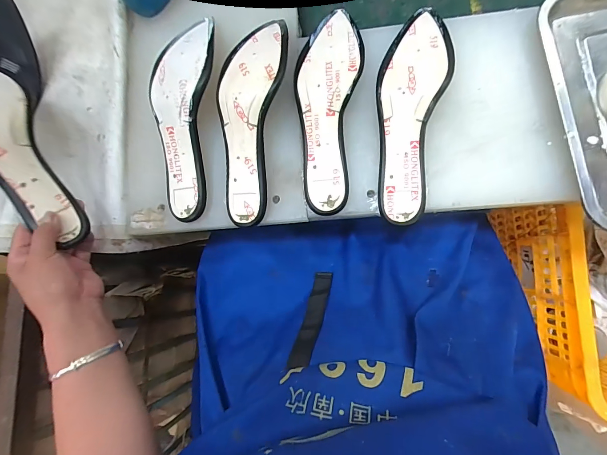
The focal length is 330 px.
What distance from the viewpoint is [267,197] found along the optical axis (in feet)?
1.350

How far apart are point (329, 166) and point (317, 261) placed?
14.9 centimetres

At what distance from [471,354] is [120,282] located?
656 mm

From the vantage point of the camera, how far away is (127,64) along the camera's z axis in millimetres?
455

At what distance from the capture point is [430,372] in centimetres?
30.1

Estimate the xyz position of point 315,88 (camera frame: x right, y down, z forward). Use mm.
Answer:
(14, -167, 393)

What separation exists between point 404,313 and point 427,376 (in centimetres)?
7.7

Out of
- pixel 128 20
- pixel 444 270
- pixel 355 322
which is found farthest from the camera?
pixel 128 20

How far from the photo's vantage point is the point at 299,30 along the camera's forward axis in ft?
1.537

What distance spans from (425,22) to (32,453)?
824 mm

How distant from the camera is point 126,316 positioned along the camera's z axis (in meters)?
0.701

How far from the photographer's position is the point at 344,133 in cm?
40.3

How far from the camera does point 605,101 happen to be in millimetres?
370

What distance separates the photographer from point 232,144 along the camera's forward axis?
407 millimetres

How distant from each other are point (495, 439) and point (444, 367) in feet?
0.292

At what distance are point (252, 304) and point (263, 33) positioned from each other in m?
0.353

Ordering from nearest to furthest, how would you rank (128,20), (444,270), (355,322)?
(355,322), (444,270), (128,20)

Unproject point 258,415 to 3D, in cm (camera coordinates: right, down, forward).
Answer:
(-3.8, 15.6, 27.4)

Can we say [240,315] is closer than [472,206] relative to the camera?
No

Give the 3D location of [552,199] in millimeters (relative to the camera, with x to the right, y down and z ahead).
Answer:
(282, -32, 369)

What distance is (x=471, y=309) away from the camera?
1.274 feet

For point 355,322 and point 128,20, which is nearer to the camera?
point 355,322

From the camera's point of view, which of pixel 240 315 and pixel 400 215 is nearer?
pixel 400 215
